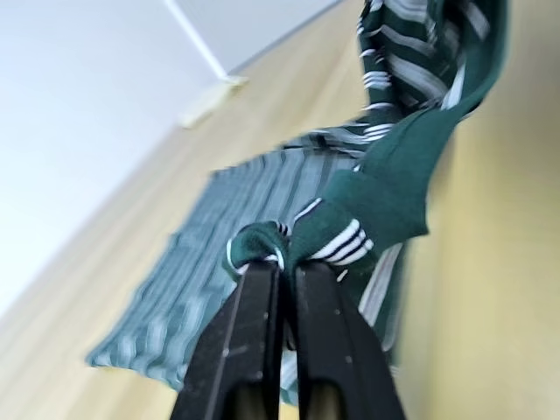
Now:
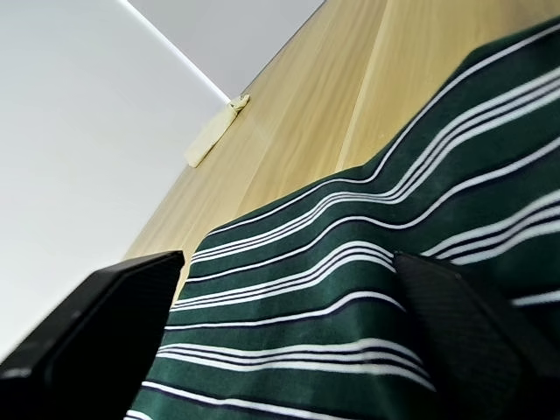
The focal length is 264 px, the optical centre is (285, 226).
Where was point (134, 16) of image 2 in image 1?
out of view
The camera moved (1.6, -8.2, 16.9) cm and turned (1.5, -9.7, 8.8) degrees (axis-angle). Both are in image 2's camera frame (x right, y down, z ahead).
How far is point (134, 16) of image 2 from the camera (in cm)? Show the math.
In image 1: out of view, so can't triangulate
Depth: about 70.1 cm
